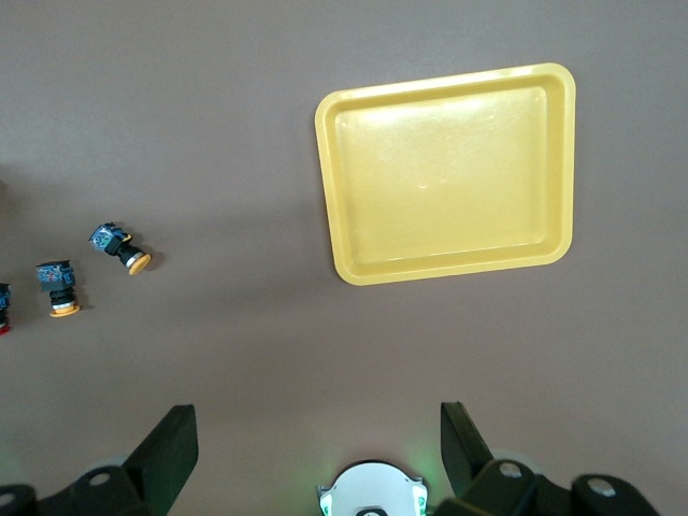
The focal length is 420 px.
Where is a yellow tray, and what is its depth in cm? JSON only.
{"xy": [447, 171], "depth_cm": 57.6}
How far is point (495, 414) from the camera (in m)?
0.684
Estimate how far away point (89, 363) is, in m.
0.670
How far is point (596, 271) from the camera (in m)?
0.613
